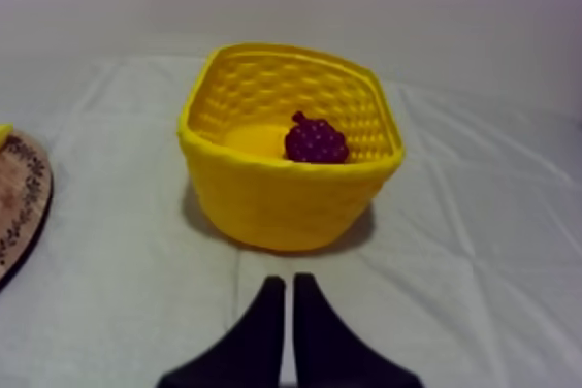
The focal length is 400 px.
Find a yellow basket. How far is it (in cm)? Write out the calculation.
Position in the image: (278, 206)
Endpoints: (183, 107), (382, 186)
Apparent size = sqrt((382 - 183)**2 + (186 - 107)**2) = 214 px
Physical size ~ 16.6 cm
Depth = focal length * physical size / apparent size = 400 * 16.6 / 214 = 31.0 cm
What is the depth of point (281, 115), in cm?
47.7
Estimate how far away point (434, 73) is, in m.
0.66
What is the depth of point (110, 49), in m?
0.57
